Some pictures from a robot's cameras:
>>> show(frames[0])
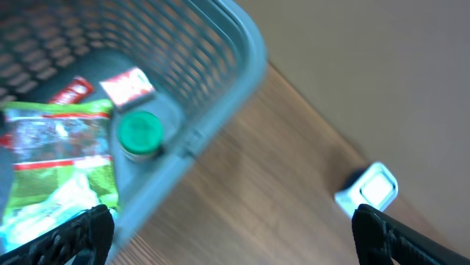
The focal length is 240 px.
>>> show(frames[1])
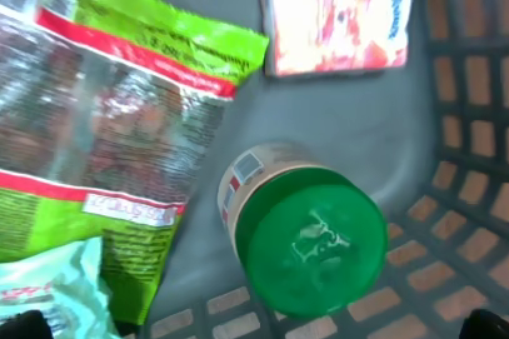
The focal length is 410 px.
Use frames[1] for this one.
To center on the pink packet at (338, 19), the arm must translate right.
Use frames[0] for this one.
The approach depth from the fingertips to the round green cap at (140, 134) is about 25.0 cm.
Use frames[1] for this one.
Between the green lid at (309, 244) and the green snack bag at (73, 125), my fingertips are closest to the green lid.
